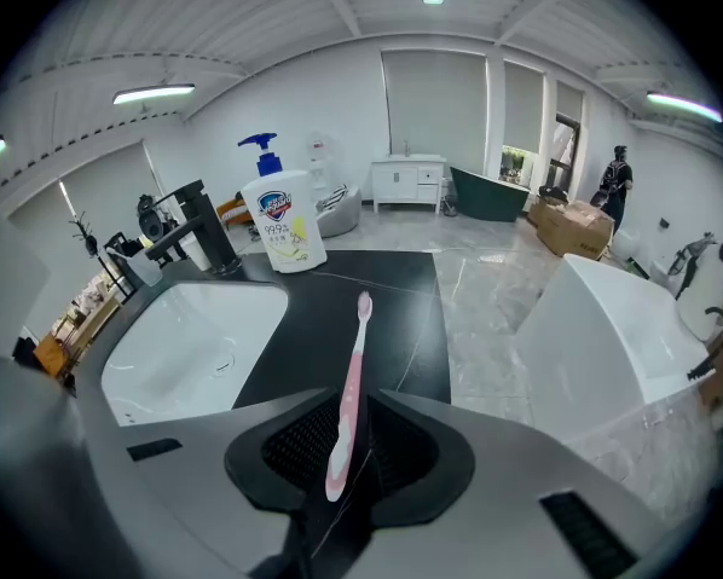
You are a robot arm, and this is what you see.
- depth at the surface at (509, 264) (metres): 1.52
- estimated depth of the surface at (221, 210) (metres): 2.92
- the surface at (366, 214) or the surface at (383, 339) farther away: surface at (366, 214)
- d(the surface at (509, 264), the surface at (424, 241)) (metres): 0.90
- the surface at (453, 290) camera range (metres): 1.32
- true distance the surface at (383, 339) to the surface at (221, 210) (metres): 4.22
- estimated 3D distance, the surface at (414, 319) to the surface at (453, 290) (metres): 1.30
